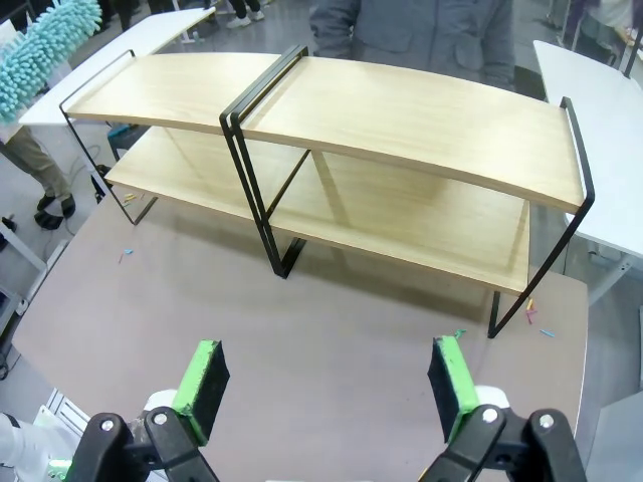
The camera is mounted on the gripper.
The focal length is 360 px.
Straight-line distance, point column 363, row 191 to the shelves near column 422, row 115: 198 mm.
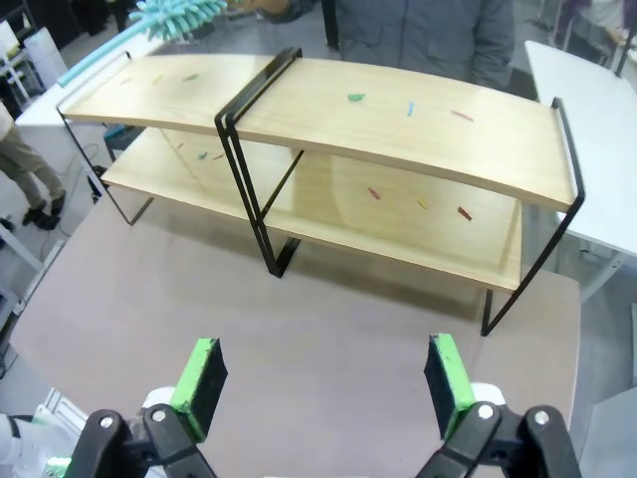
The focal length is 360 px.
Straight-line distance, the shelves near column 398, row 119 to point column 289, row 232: 237 mm.
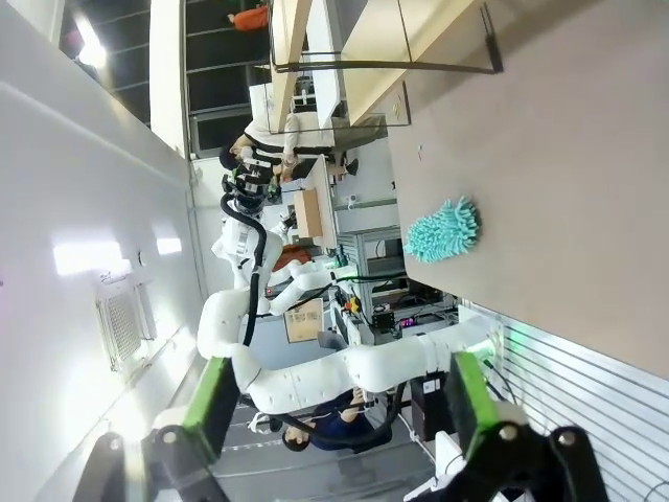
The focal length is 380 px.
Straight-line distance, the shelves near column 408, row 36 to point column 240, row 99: 6465 mm.
